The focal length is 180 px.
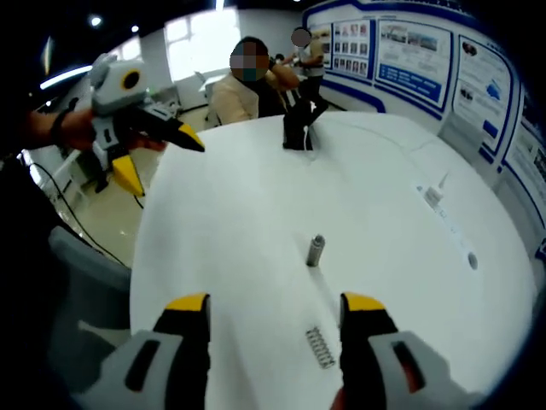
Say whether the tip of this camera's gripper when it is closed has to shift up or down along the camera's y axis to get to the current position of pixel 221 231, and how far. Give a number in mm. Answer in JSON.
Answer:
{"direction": "up", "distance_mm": 31}

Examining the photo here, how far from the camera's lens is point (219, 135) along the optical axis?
49.9 centimetres

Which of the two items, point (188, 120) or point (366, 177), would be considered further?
point (188, 120)

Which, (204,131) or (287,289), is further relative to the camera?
(204,131)

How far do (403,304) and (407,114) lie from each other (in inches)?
95.79

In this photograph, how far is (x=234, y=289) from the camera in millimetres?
203

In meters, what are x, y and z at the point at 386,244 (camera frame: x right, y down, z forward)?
(0.167, 0.050, 0.232)

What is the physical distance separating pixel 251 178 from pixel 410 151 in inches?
19.50

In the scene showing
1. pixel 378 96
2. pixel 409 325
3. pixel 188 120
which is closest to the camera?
pixel 409 325

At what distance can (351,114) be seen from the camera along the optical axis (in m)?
0.609

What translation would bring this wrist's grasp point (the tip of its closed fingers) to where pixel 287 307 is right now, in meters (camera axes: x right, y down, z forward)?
(0.010, 0.050, 0.061)

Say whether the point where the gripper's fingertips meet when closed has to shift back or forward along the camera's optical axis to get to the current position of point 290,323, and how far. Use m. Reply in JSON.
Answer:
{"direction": "forward", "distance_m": 0.049}

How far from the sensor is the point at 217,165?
38.4 centimetres

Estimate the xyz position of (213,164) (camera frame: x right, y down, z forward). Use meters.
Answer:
(-0.144, -0.110, 0.389)

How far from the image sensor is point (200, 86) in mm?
3086

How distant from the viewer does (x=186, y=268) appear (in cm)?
22.1

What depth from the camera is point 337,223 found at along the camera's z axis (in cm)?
26.4

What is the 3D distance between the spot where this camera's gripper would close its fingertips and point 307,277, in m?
0.095

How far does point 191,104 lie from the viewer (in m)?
3.332

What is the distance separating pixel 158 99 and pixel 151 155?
198.9 centimetres

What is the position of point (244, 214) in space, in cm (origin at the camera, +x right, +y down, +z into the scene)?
(-5.0, 0.5, 28.3)

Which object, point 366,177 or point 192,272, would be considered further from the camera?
point 366,177

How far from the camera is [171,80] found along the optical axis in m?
2.671

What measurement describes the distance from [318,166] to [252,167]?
13.8 centimetres

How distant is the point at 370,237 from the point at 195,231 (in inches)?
10.68

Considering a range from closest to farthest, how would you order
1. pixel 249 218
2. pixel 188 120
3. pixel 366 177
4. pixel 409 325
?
pixel 409 325, pixel 249 218, pixel 366 177, pixel 188 120

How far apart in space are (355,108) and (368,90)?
509mm
